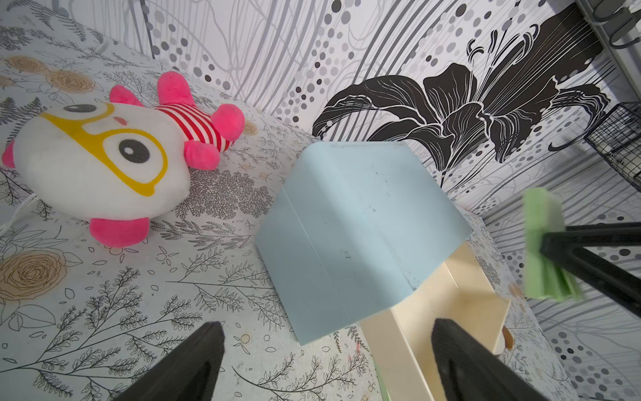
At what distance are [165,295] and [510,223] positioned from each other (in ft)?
2.99

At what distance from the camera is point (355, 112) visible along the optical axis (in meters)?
0.48

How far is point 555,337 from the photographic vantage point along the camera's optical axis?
572 mm

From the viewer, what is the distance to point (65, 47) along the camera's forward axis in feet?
1.01

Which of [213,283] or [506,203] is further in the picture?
[506,203]

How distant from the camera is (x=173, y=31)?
358 mm

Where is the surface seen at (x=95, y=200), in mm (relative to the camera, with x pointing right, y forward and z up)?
(-185, 181, 1)

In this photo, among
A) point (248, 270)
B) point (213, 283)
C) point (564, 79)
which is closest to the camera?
point (213, 283)

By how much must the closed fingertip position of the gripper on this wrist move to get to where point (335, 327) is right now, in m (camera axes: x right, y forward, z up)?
(0.009, 0.100, -0.052)

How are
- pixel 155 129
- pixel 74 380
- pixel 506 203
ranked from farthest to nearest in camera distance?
1. pixel 506 203
2. pixel 155 129
3. pixel 74 380

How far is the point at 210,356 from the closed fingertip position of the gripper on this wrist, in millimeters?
45

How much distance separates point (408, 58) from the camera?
41.6 cm

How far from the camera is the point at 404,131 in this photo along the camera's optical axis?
524mm

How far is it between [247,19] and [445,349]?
0.45 m

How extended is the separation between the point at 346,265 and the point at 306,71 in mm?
368

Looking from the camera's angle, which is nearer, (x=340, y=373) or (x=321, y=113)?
(x=340, y=373)

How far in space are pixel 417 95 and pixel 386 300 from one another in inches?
17.37

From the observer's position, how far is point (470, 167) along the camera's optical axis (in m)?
0.62

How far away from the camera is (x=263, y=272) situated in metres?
0.28

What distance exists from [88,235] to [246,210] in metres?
0.15

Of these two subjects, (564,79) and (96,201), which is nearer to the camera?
(96,201)

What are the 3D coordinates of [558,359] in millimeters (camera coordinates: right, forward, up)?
(537, 516, -339)

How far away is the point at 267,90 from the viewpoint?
0.43 meters

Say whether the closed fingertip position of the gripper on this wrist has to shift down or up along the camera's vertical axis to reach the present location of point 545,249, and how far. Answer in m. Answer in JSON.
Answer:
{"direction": "up", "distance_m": 0.019}

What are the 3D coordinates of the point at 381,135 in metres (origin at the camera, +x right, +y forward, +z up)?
(0.134, 0.526, 0.143)

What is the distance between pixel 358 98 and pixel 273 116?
176mm

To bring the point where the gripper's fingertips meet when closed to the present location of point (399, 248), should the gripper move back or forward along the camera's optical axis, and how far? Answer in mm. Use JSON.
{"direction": "forward", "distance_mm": 72}
